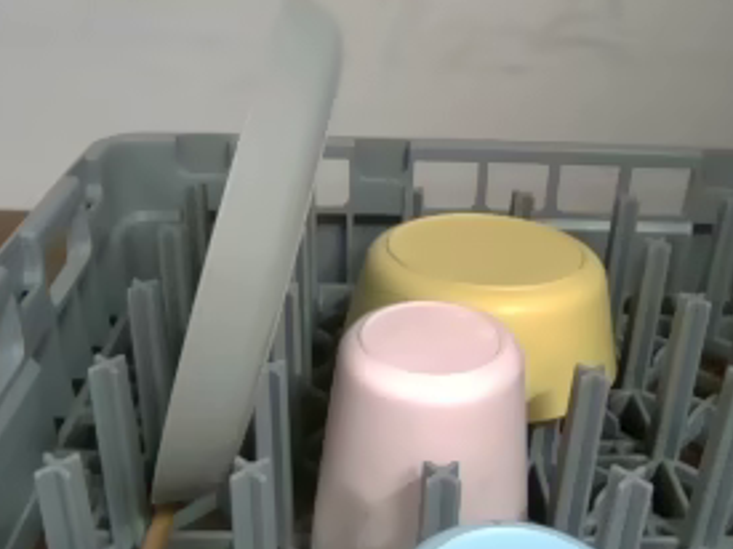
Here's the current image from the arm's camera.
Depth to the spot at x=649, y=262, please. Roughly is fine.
16in
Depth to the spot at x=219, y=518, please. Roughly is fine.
13in
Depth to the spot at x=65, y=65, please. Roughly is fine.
23in
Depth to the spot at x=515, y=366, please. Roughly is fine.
10in
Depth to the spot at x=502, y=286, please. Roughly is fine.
13in
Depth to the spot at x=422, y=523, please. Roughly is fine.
10in
